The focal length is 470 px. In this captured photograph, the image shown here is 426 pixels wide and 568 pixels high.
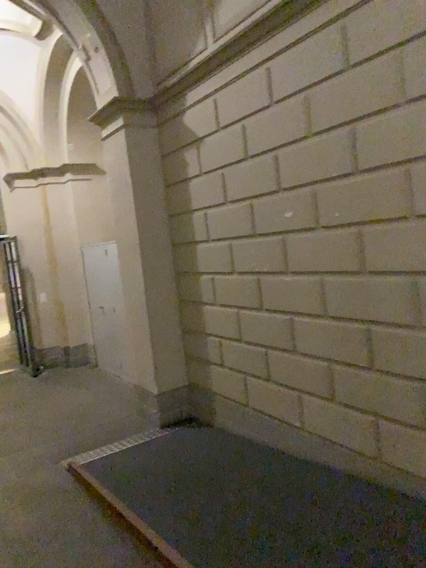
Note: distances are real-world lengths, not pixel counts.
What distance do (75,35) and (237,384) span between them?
136 inches

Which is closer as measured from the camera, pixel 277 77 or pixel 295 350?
pixel 277 77

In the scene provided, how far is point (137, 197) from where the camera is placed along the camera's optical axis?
179 inches

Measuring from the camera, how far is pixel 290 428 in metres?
3.43

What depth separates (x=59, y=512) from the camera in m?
3.26

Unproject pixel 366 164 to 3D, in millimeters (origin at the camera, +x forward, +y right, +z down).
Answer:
(2562, 838, -618)

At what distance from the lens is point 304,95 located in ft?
9.46

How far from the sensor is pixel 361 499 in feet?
8.57

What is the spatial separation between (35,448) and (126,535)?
187 centimetres

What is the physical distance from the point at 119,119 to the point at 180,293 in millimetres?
1707

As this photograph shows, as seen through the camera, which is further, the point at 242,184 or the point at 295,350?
the point at 242,184

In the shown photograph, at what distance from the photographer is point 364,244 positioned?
104 inches

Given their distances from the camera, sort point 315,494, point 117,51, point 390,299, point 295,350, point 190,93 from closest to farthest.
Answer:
1. point 390,299
2. point 315,494
3. point 295,350
4. point 190,93
5. point 117,51

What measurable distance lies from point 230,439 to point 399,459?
161 centimetres

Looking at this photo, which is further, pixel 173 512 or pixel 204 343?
pixel 204 343

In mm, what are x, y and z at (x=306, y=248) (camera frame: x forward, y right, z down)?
(3049, 609, -189)

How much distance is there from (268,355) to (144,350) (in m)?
1.68

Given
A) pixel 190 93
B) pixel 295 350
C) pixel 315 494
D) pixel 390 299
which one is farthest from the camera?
pixel 190 93

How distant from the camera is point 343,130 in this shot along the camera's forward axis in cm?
266

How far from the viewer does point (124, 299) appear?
4895 mm

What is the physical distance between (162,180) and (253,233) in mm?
1444

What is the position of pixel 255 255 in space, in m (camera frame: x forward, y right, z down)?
(3.52, 0.32, -0.17)

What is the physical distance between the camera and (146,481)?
11.0ft
